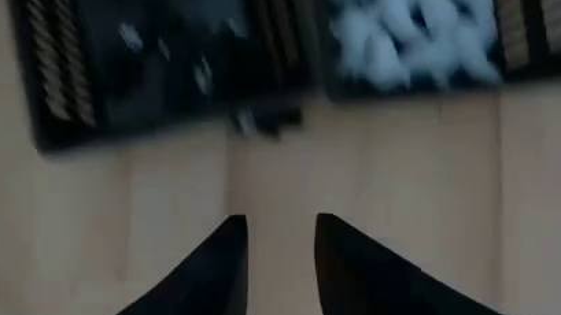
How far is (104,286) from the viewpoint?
20.6 cm

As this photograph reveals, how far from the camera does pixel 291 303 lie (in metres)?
0.22

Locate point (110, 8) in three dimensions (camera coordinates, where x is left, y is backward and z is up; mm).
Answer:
(84, -212, 74)

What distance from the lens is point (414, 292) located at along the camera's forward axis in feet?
0.23

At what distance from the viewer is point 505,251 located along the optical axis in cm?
23.0

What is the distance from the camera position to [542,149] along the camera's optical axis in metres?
0.24

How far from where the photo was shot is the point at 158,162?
214 mm

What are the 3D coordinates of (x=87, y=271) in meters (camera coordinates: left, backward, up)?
(0.093, -0.206, -0.055)

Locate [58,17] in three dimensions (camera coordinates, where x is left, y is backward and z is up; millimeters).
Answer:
(100, -190, 63)

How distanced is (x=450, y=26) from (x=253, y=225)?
5.28 inches

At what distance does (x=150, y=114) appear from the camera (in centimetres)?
20.5

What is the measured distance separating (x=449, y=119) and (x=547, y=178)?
57mm

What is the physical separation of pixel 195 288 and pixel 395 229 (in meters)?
0.17

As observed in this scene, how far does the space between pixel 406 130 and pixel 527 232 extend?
0.254ft

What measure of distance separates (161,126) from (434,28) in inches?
5.45

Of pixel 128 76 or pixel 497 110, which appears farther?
pixel 497 110

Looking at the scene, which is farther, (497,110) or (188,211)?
(497,110)

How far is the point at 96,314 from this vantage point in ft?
0.67

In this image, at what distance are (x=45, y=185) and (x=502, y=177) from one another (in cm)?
22.5

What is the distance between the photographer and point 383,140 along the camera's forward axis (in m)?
0.23
